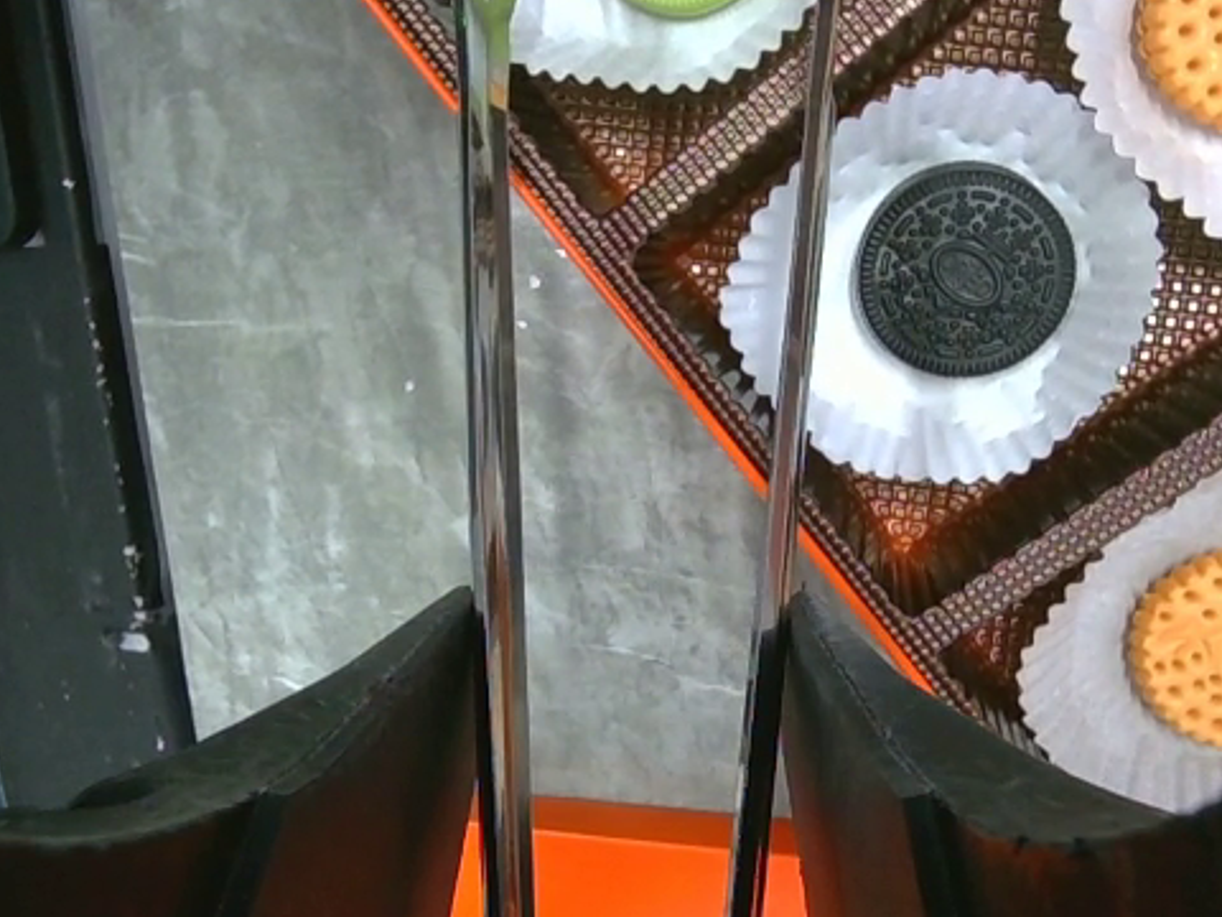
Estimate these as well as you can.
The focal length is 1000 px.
Input: Does the black cookie exceed the width that fits between gripper fingers opened to 8cm? Return JSON.
Output: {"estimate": false}
Input: To place the black cookie at the horizontal centre of the image, should we move it left or right? Return JSON.
Output: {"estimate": "left"}
